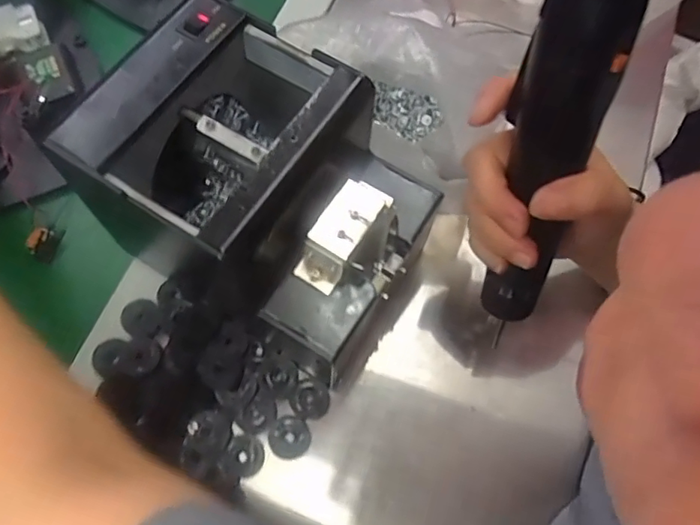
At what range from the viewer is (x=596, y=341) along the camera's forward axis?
103 millimetres

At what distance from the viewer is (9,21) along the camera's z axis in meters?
0.453

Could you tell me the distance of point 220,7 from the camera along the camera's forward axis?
12.11 inches

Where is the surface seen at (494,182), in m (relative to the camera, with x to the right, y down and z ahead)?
(0.075, -0.041, 0.286)

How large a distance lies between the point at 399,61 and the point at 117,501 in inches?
10.31

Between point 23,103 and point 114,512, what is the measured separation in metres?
0.364

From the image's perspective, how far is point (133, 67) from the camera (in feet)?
0.952

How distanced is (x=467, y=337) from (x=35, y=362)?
0.268 m

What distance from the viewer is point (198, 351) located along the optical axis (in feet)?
1.206

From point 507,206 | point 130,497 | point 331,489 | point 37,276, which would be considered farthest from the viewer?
point 331,489

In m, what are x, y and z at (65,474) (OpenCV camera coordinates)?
(-0.113, 0.085, 0.219)

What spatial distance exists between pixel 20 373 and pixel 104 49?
0.353 metres

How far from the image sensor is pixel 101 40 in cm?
50.4

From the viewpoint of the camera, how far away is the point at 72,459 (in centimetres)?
22.7

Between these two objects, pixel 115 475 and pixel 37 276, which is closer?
pixel 115 475

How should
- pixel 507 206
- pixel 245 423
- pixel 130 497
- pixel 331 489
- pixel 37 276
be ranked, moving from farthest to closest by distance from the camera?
pixel 331 489
pixel 37 276
pixel 245 423
pixel 507 206
pixel 130 497

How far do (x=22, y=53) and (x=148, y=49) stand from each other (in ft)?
0.783

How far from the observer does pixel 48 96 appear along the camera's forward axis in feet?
1.437

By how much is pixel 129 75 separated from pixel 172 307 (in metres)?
0.160

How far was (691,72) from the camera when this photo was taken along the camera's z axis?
553 millimetres

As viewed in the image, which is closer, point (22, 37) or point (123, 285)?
point (123, 285)

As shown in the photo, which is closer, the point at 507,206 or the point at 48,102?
the point at 507,206

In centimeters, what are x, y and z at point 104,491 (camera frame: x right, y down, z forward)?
(-9.7, 9.0, 21.6)
